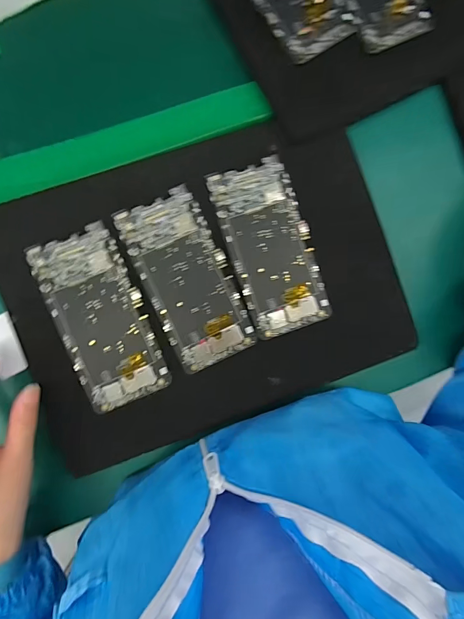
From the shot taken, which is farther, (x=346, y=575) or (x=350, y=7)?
(x=350, y=7)

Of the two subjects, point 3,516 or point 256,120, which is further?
point 256,120

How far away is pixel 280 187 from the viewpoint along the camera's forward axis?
0.327 meters

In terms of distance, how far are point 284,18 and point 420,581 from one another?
0.424m

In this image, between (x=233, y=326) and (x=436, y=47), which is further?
(x=436, y=47)

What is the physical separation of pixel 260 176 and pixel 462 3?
27.5cm

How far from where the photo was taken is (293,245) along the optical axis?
33.0 cm

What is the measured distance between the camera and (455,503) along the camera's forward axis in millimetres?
200

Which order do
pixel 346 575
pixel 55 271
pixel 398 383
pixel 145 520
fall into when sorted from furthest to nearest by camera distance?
pixel 398 383, pixel 55 271, pixel 145 520, pixel 346 575

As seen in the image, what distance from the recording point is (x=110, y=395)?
0.314m

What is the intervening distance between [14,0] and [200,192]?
0.806ft

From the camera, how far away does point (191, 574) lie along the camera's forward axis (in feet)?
0.602

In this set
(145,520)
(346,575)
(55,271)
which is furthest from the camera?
(55,271)

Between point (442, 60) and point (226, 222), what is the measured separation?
283 millimetres

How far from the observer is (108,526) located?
26.2cm

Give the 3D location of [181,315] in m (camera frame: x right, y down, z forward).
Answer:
(-0.045, 0.005, 0.319)

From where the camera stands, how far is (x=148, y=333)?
1.043 feet

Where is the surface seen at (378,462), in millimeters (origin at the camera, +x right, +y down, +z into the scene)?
(94, 98, 229)

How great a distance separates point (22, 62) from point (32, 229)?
0.494ft

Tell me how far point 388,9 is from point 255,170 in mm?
205

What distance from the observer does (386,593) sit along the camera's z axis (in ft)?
0.499

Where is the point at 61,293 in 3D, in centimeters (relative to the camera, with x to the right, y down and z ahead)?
(-14.8, -1.4, 30.8)

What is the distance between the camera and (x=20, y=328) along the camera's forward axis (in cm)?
31.2
